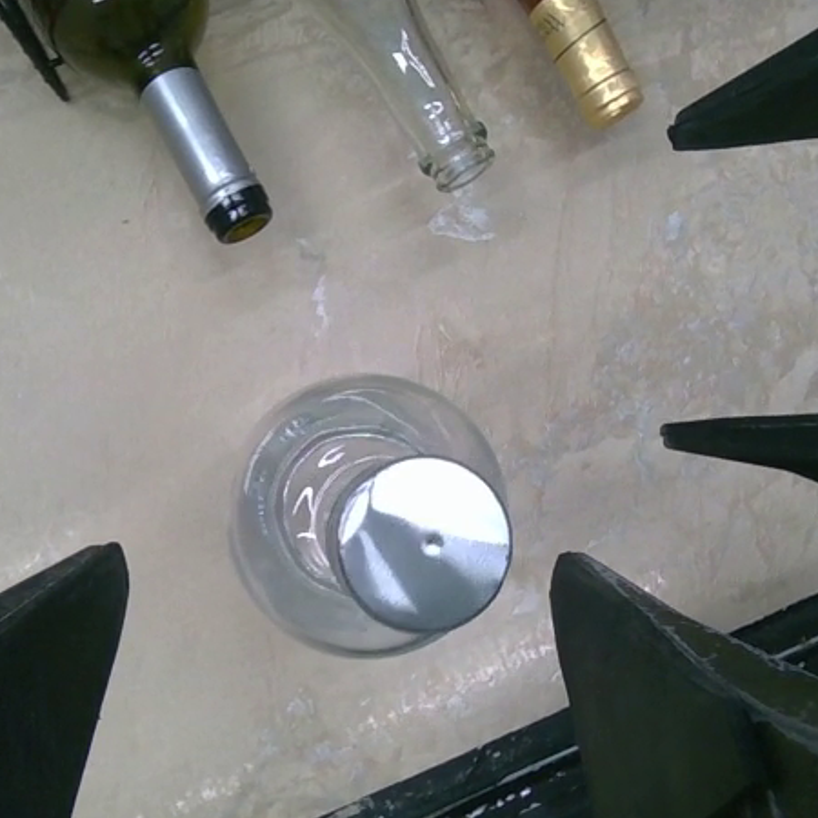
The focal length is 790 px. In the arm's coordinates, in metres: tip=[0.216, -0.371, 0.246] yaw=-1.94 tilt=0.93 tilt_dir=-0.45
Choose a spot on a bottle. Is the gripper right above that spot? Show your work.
Bottle: at (369, 538)
Going straight down, the gripper lands at: (338, 563)
Offset right in the picture ~ 0.005 m
Offset up in the picture ~ 0.005 m
Picture right, in the arm's axes = (cos(yaw), sin(yaw)) = (cos(-1.94), sin(-1.94)) = (-0.361, -0.933)
Picture up, in the arm's axes = (-sin(yaw), cos(yaw)) = (0.933, -0.361)
Move = offset right * picture right + offset up * picture up = 0.005 * (-0.361, -0.933) + 0.005 * (0.933, -0.361) = (0.003, -0.006) m
Goal = tip + move = (0.216, -0.371) + (0.003, -0.006) = (0.219, -0.377) m
Length of the move = sqrt(0.003**2 + (-0.006)**2) = 0.007 m
Lined up (within 0.02 m)? 0.007 < 0.02, so yes
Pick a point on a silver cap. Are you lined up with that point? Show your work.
Silver cap: at (422, 529)
Going straight down, the gripper lands at: (338, 563)
Offset right in the picture ~ 0.015 m
Offset up in the picture ~ 0.007 m
Picture right, in the arm's axes = (cos(yaw), sin(yaw)) = (cos(-1.94), sin(-1.94)) = (-0.361, -0.933)
Picture up, in the arm's axes = (-sin(yaw), cos(yaw)) = (0.933, -0.361)
Move = offset right * picture right + offset up * picture up = 0.015 * (-0.361, -0.933) + 0.007 * (0.933, -0.361) = (0.001, -0.017) m
Goal = tip + move = (0.216, -0.371) + (0.001, -0.017) = (0.217, -0.388) m
Length of the move = sqrt(0.001**2 + (-0.017)**2) = 0.017 m
Lined up (within 0.02 m)? 0.017 < 0.02, so yes
